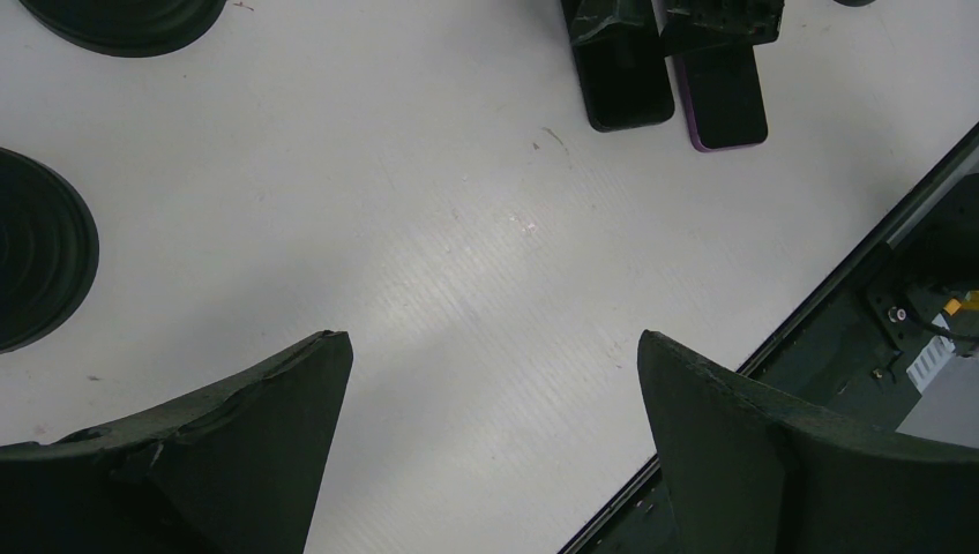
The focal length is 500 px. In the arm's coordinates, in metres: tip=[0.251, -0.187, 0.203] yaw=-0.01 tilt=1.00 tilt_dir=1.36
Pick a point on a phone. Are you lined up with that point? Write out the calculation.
Phone: pixel (718, 81)
Spot straight below the gripper: (413, 337)
Gap right in the image ≈ 0.236 m
Gap up in the image ≈ 0.201 m
Image right, in the arm's axes = (cos(yaw), sin(yaw)) = (cos(-0.01), sin(-0.01)) = (1.000, -0.010)
Image up, in the arm's axes = (-sin(yaw), cos(yaw)) = (0.010, 1.000)
Move = gap right · image right + gap up · image up = 0.236 · (1.000, -0.010) + 0.201 · (0.010, 1.000) = (0.238, 0.199) m
Goal = tip + move = (0.251, -0.187) + (0.238, 0.199) = (0.489, 0.012) m
Distance to move = √(0.238² + 0.199²) = 0.310 m
Lined up (within 0.02 m)? 0.310 ≥ 0.02, so no
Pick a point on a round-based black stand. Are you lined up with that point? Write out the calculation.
Round-based black stand: pixel (49, 237)
Spot straight below the gripper: (413, 337)
Gap right in the image ≈ -0.199 m
Gap up in the image ≈ 0.054 m
Image right, in the arm's axes = (cos(yaw), sin(yaw)) = (cos(-0.01), sin(-0.01)) = (1.000, -0.010)
Image up, in the arm's axes = (-sin(yaw), cos(yaw)) = (0.010, 1.000)
Move = gap right · image right + gap up · image up = -0.199 · (1.000, -0.010) + 0.054 · (0.010, 1.000) = (-0.198, 0.056) m
Goal = tip + move = (0.251, -0.187) + (-0.198, 0.056) = (0.053, -0.131) m
Distance to move = √((-0.198)² + 0.056²) = 0.206 m
Lined up (within 0.02 m)? 0.206 ≥ 0.02, so no
